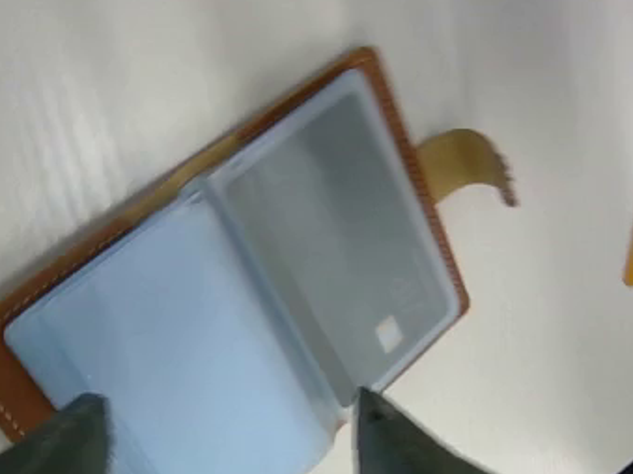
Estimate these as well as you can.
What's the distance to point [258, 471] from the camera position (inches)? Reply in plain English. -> Around 8.4 in.
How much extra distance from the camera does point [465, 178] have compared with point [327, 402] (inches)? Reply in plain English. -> 1.4 in behind.
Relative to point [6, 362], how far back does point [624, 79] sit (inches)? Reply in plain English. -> 6.5 in.
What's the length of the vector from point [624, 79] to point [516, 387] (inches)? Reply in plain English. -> Straight line: 5.4 in.
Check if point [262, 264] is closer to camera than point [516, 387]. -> yes
